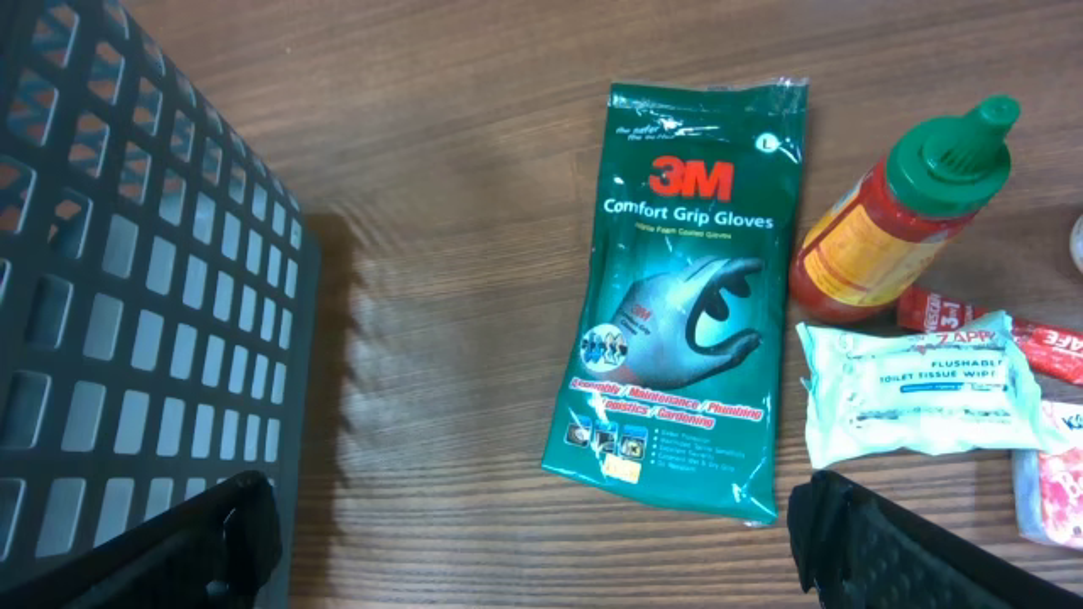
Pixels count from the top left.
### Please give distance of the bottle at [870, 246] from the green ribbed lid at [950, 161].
~58 mm

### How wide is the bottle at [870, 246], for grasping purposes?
Around 47 mm, I'd say.

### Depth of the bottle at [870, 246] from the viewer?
I'd say 261 mm.

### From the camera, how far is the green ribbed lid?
The depth is 210 mm.

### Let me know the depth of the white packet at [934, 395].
296 mm, roughly.

